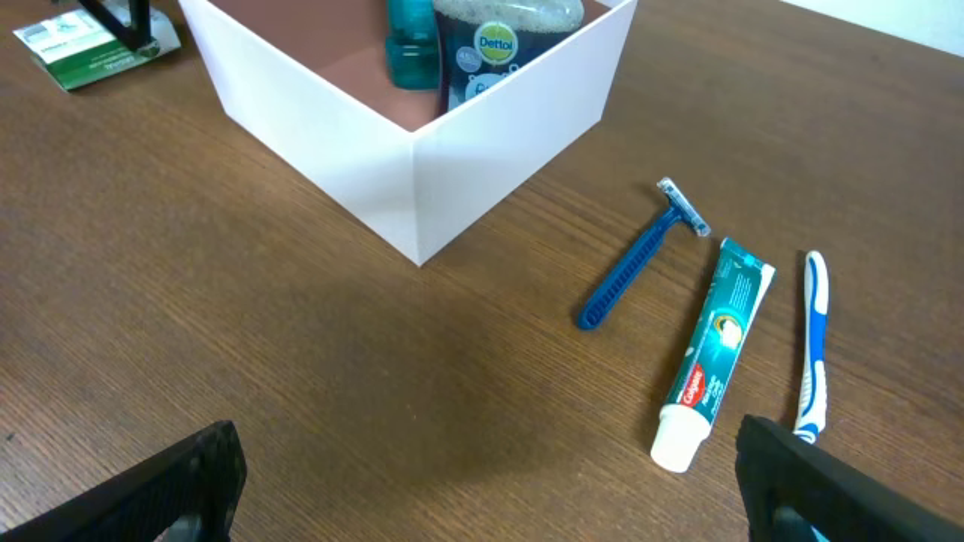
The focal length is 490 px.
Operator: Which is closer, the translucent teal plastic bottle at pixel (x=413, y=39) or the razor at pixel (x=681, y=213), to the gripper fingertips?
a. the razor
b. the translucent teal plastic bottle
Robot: a. the razor
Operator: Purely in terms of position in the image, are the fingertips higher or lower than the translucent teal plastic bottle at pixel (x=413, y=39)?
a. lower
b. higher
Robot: a. lower
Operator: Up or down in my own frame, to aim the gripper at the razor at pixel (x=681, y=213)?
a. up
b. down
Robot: b. down
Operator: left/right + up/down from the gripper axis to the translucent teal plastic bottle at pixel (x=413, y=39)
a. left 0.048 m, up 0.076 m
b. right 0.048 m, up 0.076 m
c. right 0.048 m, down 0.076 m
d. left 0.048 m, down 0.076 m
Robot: a. left 0.048 m, up 0.076 m
